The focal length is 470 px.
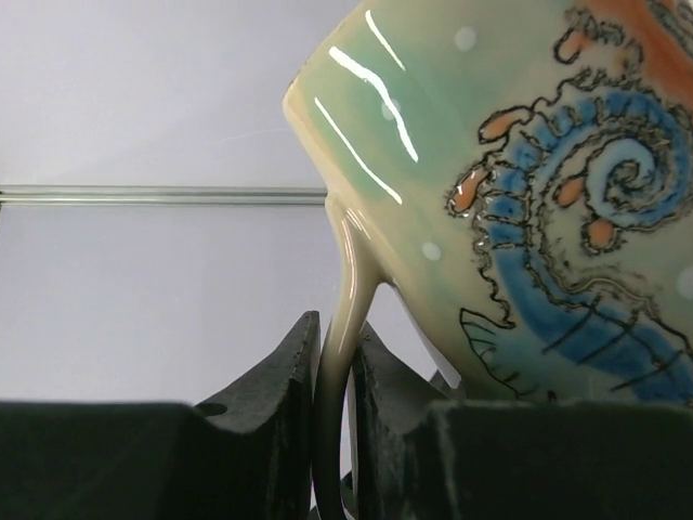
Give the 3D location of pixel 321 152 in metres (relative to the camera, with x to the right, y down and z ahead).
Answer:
(-0.006, -0.024, 0.103)

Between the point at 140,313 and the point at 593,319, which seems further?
the point at 140,313

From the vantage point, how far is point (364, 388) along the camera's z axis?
0.302ft

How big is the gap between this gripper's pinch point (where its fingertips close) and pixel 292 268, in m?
0.803

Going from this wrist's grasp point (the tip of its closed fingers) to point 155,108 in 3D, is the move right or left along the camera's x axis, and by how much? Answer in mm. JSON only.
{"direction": "left", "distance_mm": 304}

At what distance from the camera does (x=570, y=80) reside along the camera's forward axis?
0.276 feet

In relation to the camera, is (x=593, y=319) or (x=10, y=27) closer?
(x=593, y=319)

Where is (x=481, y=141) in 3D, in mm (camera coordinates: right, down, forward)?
(25, -22, 88)

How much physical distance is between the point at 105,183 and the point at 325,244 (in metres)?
0.457

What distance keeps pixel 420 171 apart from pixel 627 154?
0.037m

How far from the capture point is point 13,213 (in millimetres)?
917

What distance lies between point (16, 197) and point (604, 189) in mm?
1105

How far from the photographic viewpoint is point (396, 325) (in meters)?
0.924

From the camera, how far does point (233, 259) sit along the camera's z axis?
93.7 cm

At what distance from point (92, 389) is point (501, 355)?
3.007ft

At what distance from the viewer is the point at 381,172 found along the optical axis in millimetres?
97

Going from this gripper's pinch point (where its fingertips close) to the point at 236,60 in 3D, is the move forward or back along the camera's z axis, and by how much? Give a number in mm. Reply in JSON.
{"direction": "forward", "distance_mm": 523}

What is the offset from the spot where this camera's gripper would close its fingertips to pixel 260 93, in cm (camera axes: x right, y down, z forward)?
(-13.2, -28.2, 58.7)

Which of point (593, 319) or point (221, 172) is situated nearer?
point (593, 319)

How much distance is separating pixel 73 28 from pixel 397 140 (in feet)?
2.256

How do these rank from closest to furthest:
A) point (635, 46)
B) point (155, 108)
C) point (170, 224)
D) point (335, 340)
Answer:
point (635, 46) < point (335, 340) < point (155, 108) < point (170, 224)

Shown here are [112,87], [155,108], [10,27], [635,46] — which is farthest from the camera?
[155,108]

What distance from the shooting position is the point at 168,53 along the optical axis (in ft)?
2.139

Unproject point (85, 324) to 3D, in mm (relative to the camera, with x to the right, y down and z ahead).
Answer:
(-495, 122, 867)

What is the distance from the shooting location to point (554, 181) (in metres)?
0.087

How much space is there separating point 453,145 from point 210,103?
733mm

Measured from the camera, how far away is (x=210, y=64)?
677 millimetres
